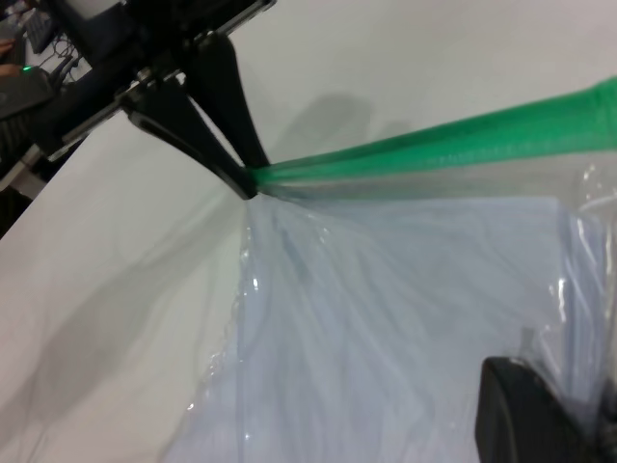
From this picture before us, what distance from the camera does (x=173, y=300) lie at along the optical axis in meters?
0.46

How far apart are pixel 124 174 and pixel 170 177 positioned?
96 mm

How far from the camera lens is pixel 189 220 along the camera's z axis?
50.6cm

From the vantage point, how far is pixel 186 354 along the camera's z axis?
414 millimetres

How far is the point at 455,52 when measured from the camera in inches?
15.90

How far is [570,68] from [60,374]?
1.481 ft

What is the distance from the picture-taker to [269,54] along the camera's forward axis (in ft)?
1.89

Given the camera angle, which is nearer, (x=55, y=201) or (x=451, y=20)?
(x=451, y=20)

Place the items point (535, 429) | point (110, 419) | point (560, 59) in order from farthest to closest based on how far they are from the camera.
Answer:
point (110, 419)
point (560, 59)
point (535, 429)

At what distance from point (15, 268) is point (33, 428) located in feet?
0.85

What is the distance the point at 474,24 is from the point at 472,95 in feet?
0.22

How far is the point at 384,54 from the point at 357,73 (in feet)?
0.08

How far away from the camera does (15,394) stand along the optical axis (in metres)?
0.54

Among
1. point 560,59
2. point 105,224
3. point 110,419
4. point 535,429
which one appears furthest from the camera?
point 105,224

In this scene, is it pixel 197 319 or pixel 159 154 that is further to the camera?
pixel 159 154

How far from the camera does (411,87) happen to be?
16.29 inches

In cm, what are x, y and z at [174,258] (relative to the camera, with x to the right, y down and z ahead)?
(-10.8, 1.9, 48.9)

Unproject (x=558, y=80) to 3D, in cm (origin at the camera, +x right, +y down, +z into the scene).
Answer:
(14.4, -8.8, 33.4)

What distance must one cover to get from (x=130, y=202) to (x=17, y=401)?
0.689 feet

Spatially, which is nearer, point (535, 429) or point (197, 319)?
point (535, 429)

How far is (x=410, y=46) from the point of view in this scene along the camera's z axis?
440mm

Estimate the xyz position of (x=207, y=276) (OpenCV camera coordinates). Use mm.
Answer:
(-73, 30, 447)

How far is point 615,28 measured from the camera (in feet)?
1.08
